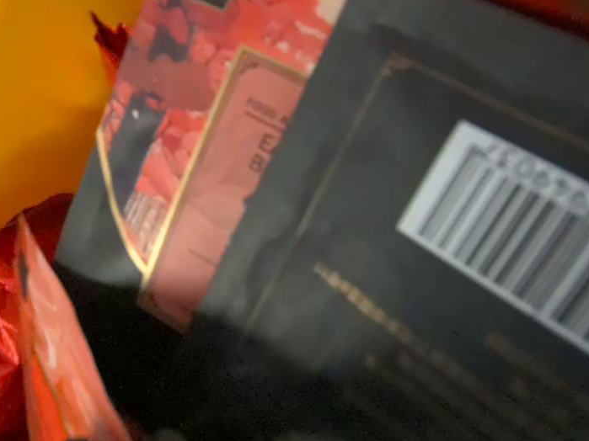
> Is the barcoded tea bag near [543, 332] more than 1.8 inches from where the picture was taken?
Yep
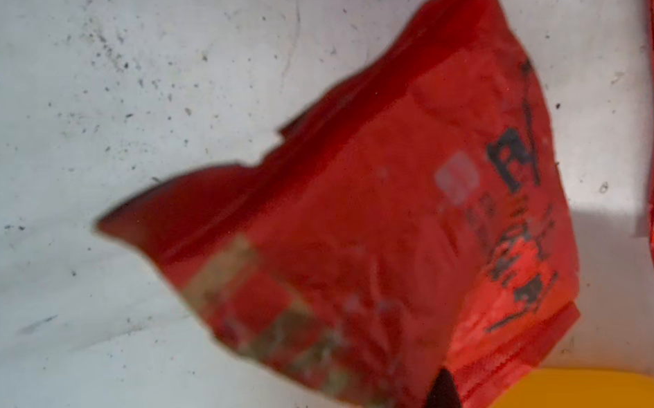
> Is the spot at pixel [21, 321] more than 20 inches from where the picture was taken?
Nope
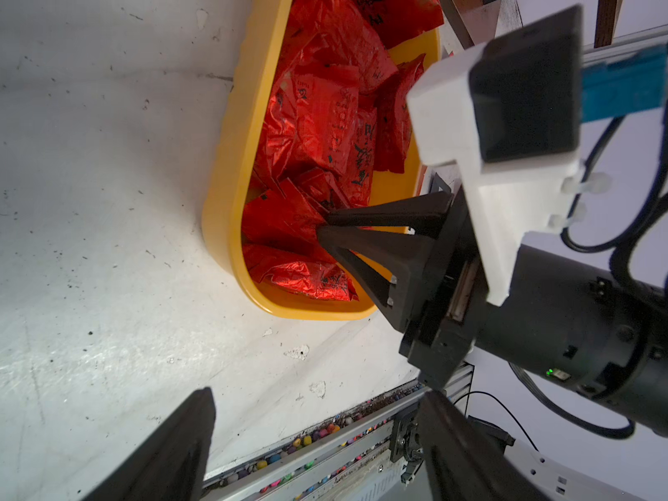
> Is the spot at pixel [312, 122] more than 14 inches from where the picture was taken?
Nope
